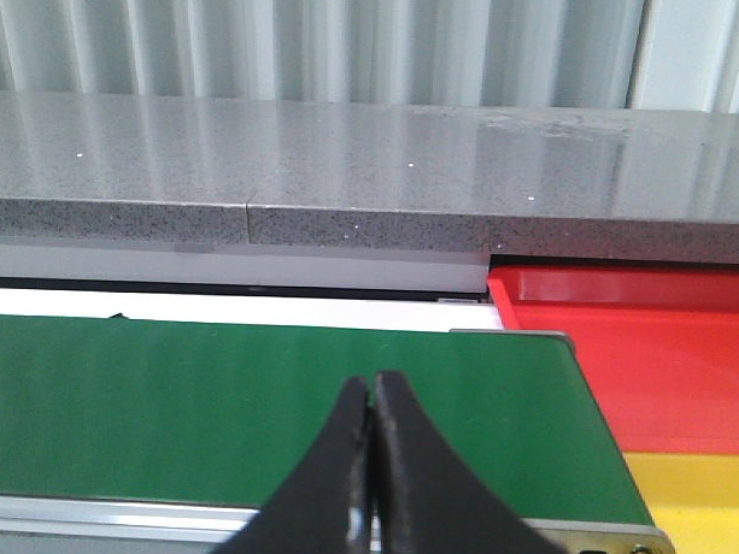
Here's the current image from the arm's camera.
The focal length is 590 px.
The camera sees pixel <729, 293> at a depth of 21.4 in.
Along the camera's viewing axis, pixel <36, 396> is 12.5 in out.
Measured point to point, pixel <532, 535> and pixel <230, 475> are 9.0 in apart.
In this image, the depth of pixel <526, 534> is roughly 2.6 in.
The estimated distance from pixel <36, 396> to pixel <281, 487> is 11.6 in.
